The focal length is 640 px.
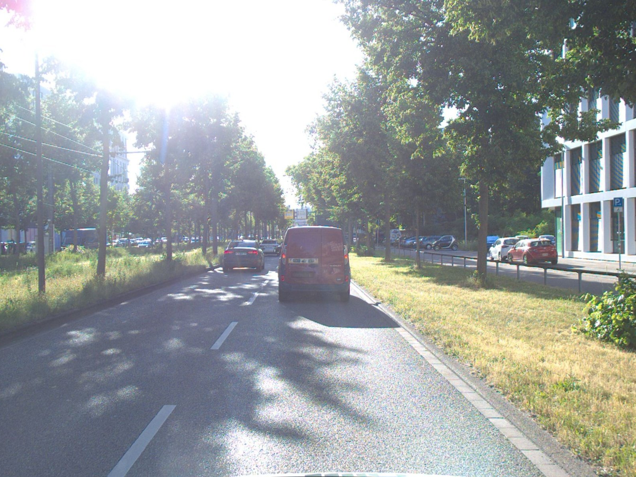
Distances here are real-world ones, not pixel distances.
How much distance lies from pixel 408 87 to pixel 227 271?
486 inches

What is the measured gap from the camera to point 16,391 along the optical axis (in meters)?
6.43

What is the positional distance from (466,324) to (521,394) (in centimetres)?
438

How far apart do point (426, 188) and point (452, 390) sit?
2146 centimetres

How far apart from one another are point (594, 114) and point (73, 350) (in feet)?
53.7

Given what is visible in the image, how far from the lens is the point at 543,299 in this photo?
1409 centimetres

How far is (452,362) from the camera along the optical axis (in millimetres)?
7859

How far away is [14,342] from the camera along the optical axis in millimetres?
9378

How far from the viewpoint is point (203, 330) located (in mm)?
10688

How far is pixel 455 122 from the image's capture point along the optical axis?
1748cm

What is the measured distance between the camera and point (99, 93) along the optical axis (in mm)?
15857

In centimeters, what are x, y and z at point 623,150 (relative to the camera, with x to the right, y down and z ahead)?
(1683, -465, 3529)

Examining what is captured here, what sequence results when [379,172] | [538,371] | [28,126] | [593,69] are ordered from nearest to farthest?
[538,371] → [593,69] → [379,172] → [28,126]

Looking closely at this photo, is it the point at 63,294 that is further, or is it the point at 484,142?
the point at 484,142

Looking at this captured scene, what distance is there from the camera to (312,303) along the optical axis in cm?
1500

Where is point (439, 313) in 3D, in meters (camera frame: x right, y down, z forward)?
(2.24, 1.33, 11.82)

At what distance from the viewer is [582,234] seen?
39898 mm

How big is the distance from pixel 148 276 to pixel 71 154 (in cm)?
3002

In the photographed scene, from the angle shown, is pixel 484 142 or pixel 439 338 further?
pixel 484 142

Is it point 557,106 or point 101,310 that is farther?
point 557,106

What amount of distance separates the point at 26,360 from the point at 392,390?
182 inches

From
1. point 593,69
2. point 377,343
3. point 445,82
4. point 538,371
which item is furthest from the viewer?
point 445,82

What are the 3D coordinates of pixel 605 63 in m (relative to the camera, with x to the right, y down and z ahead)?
(4.50, -2.61, 10.00)
